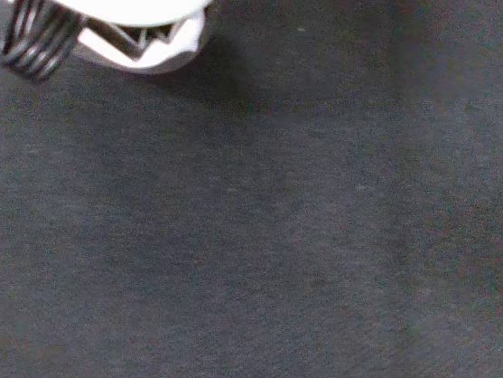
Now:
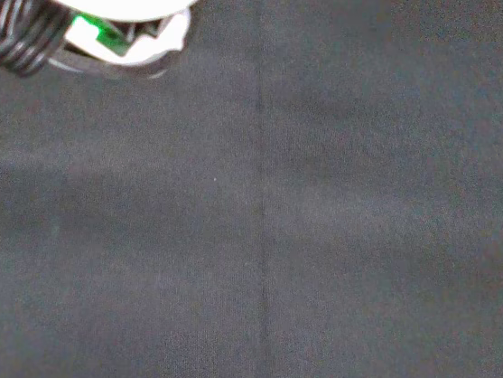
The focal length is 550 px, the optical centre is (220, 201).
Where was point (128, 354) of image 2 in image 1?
[95, 367]
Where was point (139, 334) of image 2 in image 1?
[123, 323]
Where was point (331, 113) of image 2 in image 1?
out of view
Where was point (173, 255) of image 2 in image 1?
[205, 167]
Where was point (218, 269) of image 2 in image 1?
[297, 198]
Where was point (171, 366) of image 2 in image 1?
out of view
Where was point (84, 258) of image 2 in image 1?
[25, 164]
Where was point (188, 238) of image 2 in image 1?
[235, 136]
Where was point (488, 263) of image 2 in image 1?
out of view
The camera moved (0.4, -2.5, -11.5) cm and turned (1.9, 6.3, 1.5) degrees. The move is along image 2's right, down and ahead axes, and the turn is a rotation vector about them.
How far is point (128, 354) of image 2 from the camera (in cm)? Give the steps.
Same point in image 1: (95, 367)
Lens distortion: small
Without the rotation = (95, 367) rotated by (-1.9, -6.3, -1.5) degrees = (33, 397)
Disparity in x = 33 - 128 = -95 px
Pixels from centre = 33 - 220 = -187 px
Depth = (focal length * move right - pixels from centre * move ahead) / disparity = (550 * 0.4 - (-187) * (-11.5)) / (-95) = (220 - 2150.5) / (-95) = -1930.5 / (-95) = 20.3 cm
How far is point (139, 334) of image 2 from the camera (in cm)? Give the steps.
Same point in image 1: (123, 323)
Lens distortion: small
Without the rotation = (123, 323) rotated by (-1.9, -6.3, -1.5) degrees = (62, 349)
Disparity in x = 62 - 139 = -77 px
Pixels from centre = 62 - 220 = -158 px
Depth = (focal length * move right - pixels from centre * move ahead) / disparity = (550 * 0.4 - (-158) * (-11.5)) / (-77) = (220 - 1817) / (-77) = -1597 / (-77) = 20.7 cm
